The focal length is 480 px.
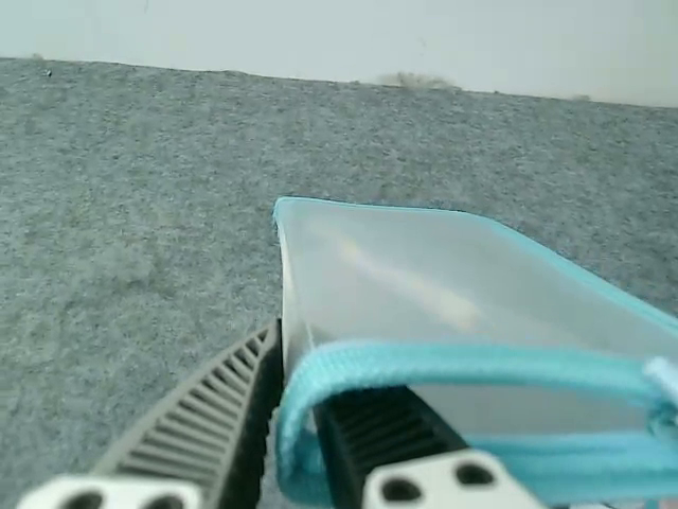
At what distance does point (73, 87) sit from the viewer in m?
0.339

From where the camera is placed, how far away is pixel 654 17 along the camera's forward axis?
1.116 ft

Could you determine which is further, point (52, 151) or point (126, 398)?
point (52, 151)

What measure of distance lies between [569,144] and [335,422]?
0.296 m

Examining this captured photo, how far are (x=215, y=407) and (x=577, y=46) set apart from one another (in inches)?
14.74

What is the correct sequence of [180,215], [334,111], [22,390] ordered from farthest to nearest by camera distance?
1. [334,111]
2. [180,215]
3. [22,390]

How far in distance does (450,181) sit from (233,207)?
0.436ft

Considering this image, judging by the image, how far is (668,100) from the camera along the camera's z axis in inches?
14.32

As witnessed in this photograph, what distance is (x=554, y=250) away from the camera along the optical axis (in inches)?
10.40

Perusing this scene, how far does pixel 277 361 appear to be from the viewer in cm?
12.1

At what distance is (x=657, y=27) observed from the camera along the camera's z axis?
0.343m

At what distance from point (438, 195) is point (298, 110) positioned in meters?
0.119

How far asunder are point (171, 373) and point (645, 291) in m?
0.240

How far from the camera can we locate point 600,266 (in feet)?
0.851

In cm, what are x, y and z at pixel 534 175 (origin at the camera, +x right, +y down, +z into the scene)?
(12.4, -5.2, 30.2)

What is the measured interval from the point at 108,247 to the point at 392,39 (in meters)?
0.244

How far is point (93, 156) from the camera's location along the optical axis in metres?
0.295

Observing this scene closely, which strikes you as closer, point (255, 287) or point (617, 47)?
point (255, 287)

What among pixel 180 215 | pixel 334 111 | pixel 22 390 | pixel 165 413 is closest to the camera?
pixel 165 413

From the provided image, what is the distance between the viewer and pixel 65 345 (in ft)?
0.718

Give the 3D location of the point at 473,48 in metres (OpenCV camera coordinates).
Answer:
(0.100, -0.155, 0.355)

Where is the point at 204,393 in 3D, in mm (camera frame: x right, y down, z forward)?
(-28, 28, 100)

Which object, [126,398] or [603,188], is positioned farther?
[603,188]
